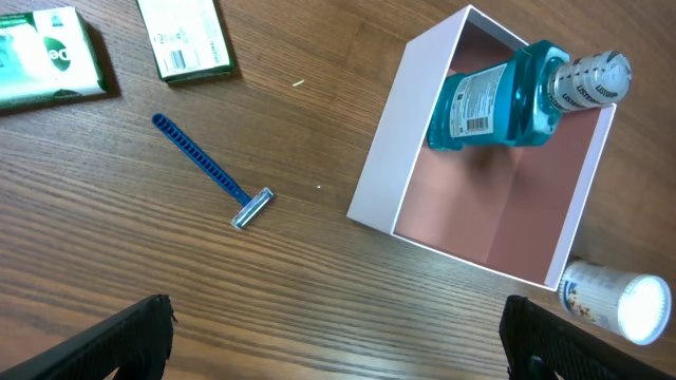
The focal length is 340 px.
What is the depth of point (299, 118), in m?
0.319
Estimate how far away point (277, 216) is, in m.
0.318
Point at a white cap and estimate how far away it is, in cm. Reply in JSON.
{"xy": [589, 82], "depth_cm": 20.7}
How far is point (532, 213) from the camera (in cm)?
36.9
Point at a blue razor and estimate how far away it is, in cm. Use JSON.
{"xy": [255, 205], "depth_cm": 30.0}
